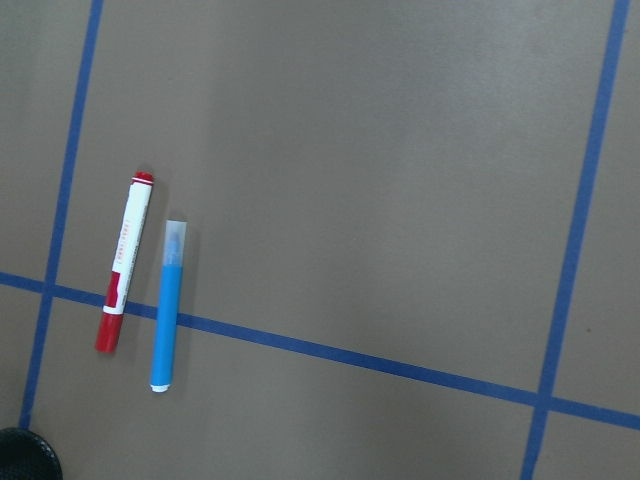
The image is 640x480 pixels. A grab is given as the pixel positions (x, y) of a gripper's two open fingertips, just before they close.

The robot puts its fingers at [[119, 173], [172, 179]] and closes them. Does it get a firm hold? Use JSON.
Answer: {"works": false, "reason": "off_balance"}

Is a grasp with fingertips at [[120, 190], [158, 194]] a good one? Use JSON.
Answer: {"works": false, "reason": "off_balance"}

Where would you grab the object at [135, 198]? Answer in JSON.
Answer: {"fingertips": [[109, 257], [149, 267]]}

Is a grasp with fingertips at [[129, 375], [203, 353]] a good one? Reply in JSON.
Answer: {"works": true}

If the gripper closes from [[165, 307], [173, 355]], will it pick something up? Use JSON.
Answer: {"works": false, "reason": "too_narrow"}

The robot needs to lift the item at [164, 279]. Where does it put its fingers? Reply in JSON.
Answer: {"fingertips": [[149, 314], [192, 319]]}

